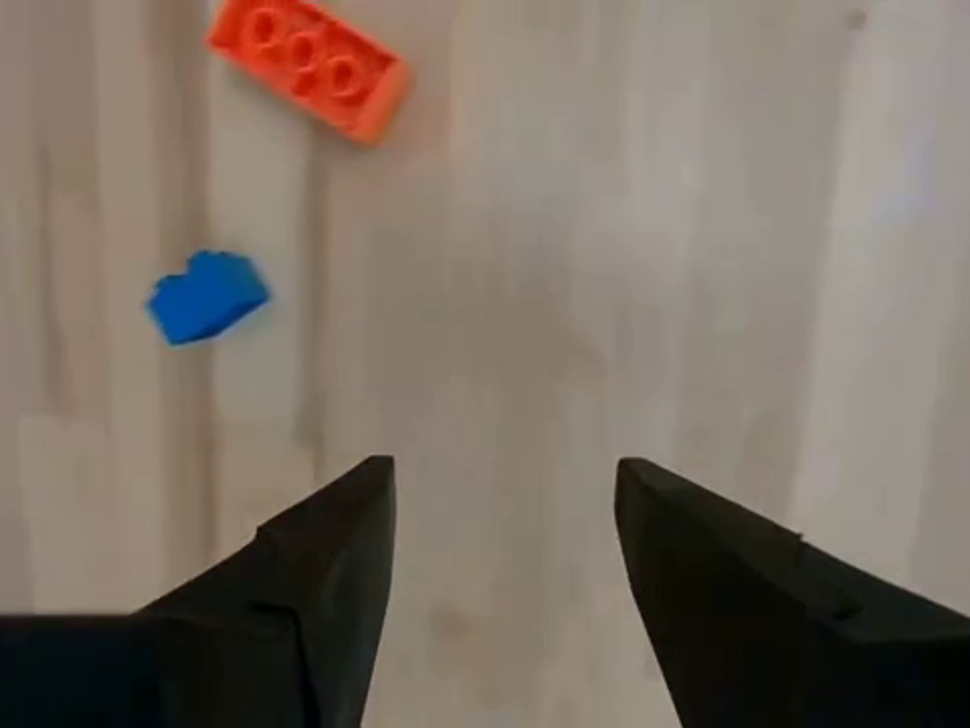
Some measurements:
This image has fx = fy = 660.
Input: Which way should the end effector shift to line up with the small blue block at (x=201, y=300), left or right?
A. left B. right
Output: A.
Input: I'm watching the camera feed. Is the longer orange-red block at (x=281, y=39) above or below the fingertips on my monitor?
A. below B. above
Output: B.
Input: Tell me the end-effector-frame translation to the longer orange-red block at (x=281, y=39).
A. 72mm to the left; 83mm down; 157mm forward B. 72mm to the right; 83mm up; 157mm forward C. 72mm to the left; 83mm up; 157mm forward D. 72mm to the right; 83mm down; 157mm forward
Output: C.
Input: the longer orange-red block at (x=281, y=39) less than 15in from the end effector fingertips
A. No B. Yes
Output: B.
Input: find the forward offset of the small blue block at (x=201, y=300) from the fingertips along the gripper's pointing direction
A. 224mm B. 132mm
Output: B.
